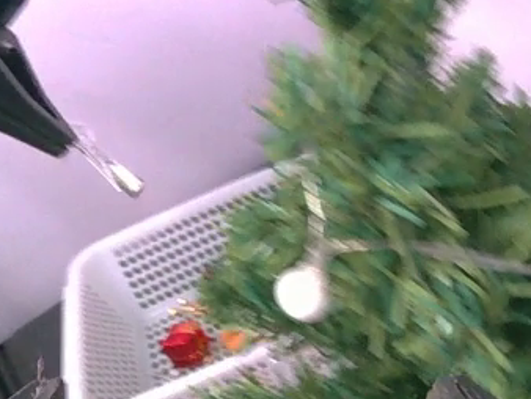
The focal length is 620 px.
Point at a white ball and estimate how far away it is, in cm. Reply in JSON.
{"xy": [299, 289], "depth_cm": 18.0}
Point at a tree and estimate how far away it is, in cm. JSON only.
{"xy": [523, 269], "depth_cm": 18.5}
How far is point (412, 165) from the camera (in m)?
0.184
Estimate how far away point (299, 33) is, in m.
0.987
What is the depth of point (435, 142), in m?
0.186
